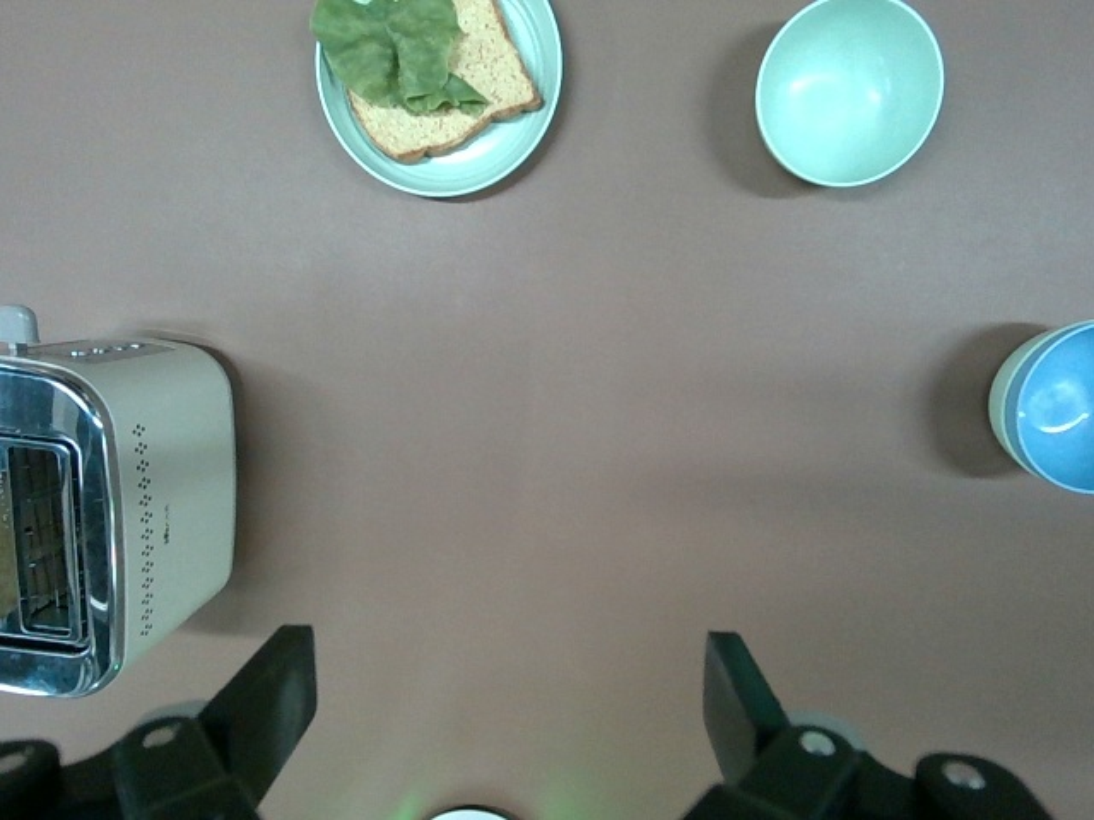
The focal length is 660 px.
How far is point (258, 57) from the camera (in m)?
0.552
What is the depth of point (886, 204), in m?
0.547
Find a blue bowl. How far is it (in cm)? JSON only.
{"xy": [1057, 407], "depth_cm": 54.2}
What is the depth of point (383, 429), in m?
0.611
